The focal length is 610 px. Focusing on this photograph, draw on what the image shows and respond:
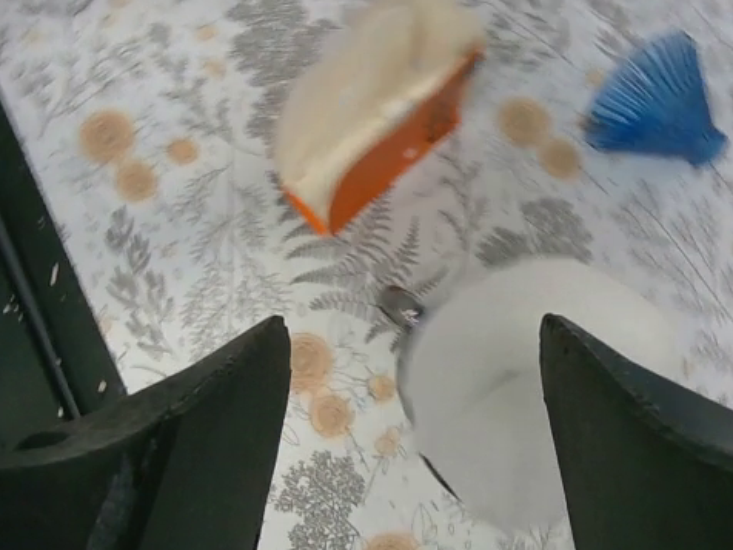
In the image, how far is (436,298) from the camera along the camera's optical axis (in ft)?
1.407

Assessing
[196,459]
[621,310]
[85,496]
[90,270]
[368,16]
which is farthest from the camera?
[90,270]

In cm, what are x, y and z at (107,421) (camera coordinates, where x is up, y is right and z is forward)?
(-2.0, -3.6, 8.8)

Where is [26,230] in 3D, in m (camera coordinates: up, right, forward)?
(0.032, -0.239, 0.443)

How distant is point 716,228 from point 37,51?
0.522 meters

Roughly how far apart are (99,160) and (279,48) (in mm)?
154

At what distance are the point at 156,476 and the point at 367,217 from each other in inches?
14.41

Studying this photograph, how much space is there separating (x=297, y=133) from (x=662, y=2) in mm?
320

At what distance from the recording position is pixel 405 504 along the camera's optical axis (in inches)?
16.22

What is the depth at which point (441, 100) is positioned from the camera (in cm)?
36.6

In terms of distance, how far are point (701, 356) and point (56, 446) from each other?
1.465 ft

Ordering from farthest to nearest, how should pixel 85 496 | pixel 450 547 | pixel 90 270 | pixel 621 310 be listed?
1. pixel 90 270
2. pixel 450 547
3. pixel 621 310
4. pixel 85 496

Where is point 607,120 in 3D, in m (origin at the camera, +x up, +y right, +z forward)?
(0.117, 0.183, 0.441)

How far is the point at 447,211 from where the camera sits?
43.6 cm

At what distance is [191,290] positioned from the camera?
0.432m

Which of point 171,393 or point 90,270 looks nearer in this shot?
point 171,393

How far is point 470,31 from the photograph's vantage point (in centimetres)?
32.1

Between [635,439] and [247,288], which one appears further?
[247,288]

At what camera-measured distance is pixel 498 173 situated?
0.439m

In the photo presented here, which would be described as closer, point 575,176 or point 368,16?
point 368,16

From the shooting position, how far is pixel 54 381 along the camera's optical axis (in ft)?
1.404

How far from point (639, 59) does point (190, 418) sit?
456 mm

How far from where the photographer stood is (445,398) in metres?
0.242
